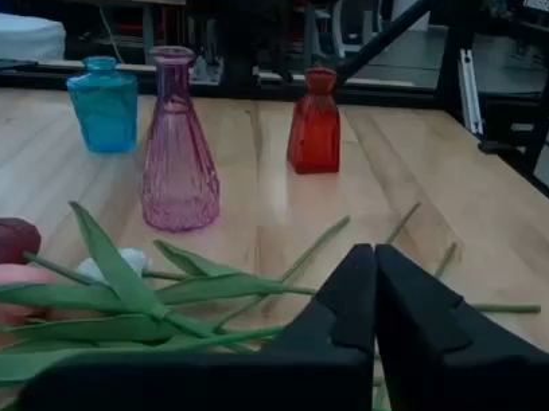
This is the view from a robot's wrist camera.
(1) How long is the red vase near (314,140), measured along its longest visible side (mm)?
Solution: around 115 millimetres
(2) Would the red vase near (314,140) go between two walls 32 millimetres apart?
Solution: no
(3) Between the leaf near (137,296) and the green stem near (400,226), what's closest to the camera?
Solution: the leaf
